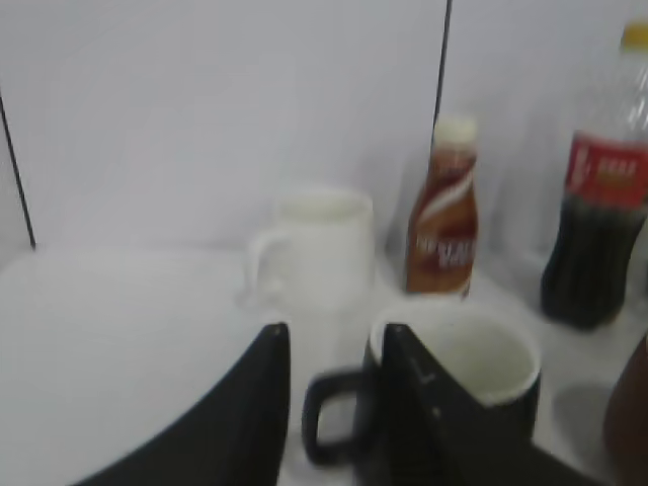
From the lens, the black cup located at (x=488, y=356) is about 10.3 in away.
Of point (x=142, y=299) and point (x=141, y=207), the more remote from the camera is point (x=141, y=207).
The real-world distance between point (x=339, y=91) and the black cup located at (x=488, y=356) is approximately 10.9 in.
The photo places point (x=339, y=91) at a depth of 17.8 in.
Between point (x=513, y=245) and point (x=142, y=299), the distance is 14.5 in.
